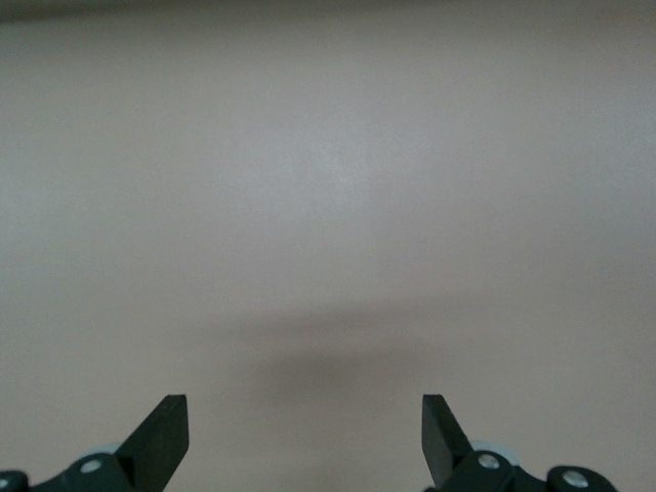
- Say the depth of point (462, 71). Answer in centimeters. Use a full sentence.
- Point (462, 71) lies at roughly 56.1 cm from the camera.
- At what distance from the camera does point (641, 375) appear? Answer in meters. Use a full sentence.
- The distance between the lens and point (641, 375) is 0.592 m.
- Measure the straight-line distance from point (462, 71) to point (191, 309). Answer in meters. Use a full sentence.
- Measured in 3D, the distance from point (462, 71) to point (191, 309) is 0.523 m.
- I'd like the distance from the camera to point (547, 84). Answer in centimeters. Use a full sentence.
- The depth of point (547, 84) is 56.2 cm.
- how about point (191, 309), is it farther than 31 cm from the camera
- yes
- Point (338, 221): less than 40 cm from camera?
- no
